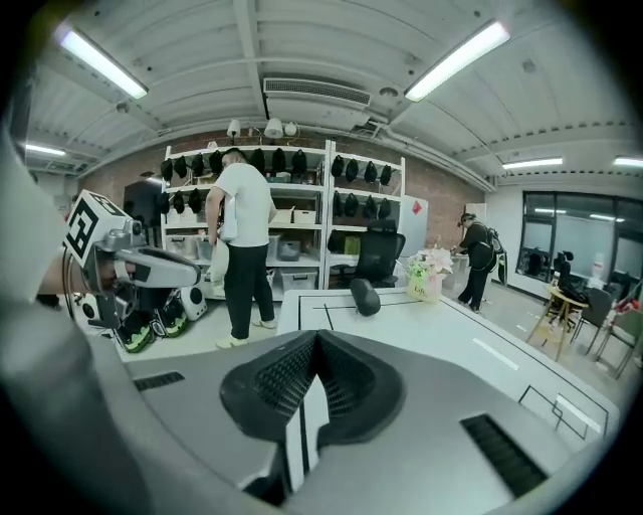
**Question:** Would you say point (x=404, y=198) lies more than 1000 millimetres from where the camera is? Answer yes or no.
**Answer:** yes

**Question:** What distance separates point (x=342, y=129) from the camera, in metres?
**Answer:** 1.951

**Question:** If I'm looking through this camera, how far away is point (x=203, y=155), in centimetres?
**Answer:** 128.6

